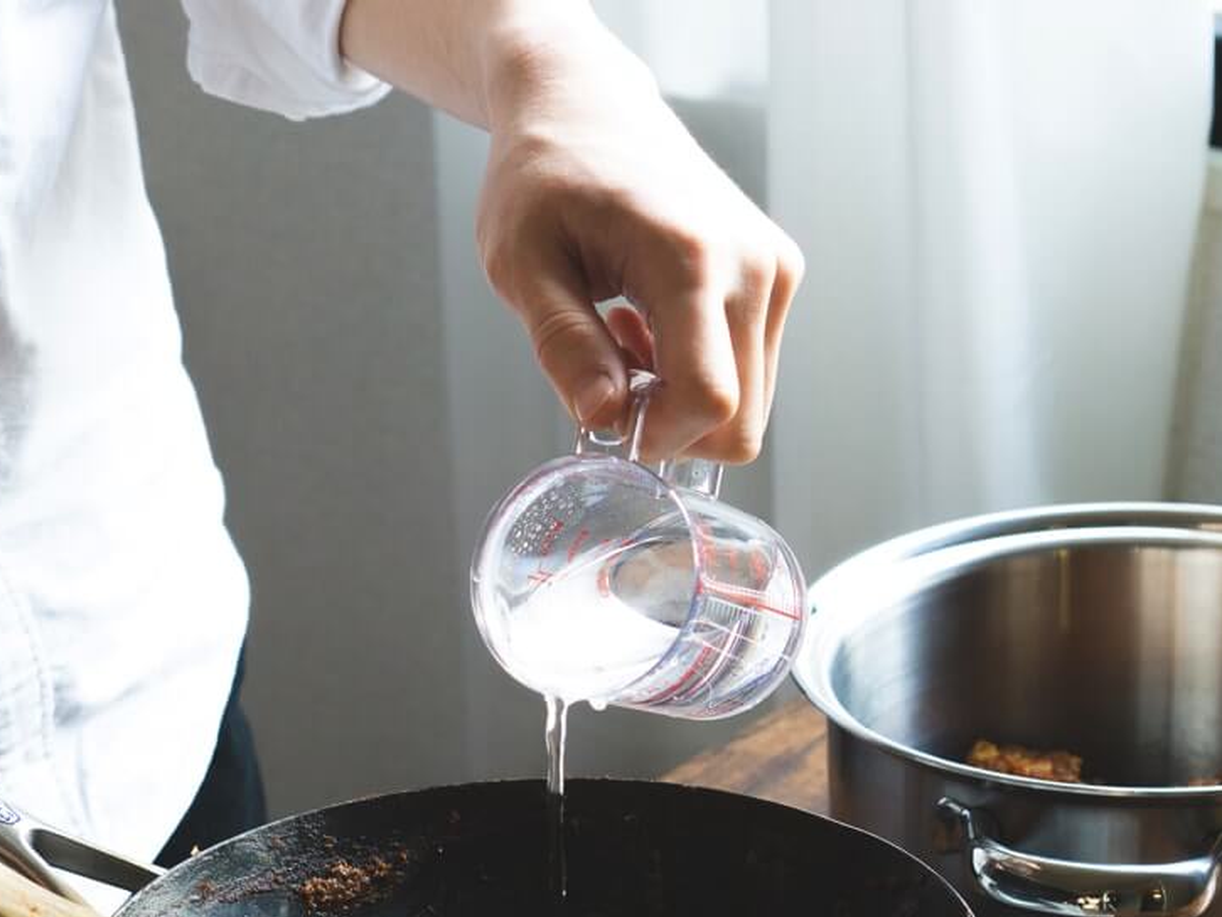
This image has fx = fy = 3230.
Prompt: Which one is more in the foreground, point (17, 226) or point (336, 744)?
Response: Point (17, 226)

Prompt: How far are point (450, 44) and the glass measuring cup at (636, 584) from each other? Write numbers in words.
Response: Nine inches

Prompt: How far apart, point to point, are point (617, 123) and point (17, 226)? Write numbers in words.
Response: Nine inches

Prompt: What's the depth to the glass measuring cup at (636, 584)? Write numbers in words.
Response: Forty inches

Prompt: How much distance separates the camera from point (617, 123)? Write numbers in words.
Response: Forty-one inches

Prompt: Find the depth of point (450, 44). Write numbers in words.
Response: Forty-five inches

